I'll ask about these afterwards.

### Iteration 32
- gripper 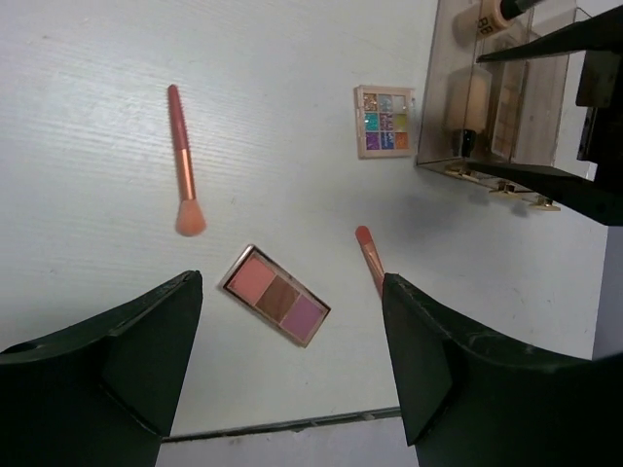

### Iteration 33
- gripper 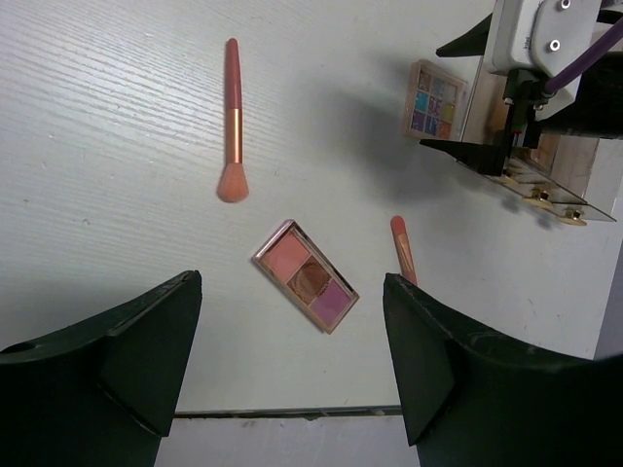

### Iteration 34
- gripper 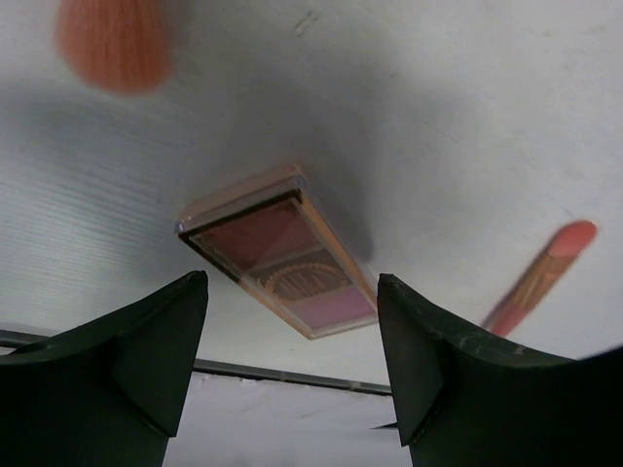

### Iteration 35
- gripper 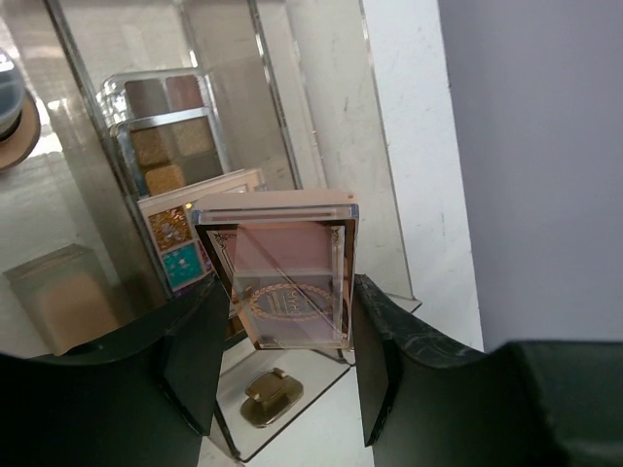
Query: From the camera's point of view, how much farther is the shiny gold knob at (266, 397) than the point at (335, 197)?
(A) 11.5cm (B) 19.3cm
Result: A
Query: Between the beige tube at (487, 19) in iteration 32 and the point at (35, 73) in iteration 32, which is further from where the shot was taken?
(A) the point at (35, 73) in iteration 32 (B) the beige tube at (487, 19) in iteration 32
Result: B
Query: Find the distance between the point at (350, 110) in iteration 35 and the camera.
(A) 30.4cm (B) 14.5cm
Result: A
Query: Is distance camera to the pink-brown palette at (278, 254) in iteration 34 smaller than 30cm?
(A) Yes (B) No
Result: A
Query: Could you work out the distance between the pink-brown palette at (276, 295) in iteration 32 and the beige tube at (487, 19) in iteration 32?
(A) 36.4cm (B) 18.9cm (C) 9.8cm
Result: A
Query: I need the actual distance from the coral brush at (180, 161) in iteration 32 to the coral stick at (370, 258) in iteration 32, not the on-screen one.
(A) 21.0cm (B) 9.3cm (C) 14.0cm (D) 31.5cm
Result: A
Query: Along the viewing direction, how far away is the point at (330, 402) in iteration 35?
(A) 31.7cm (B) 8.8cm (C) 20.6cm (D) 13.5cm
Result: A
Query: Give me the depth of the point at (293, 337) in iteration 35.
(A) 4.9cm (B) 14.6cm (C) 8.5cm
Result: B
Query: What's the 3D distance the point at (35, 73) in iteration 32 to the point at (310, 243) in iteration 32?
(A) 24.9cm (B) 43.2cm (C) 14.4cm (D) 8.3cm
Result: A
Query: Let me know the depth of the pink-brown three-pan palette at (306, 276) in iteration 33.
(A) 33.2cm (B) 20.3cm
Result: A
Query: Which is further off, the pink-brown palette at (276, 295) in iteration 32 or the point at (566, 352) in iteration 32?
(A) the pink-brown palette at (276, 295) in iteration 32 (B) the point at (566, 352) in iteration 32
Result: B
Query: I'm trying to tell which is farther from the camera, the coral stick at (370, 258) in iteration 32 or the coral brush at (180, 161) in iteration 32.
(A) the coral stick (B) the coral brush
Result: A
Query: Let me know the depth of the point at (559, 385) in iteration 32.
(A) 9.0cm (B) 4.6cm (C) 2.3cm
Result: B
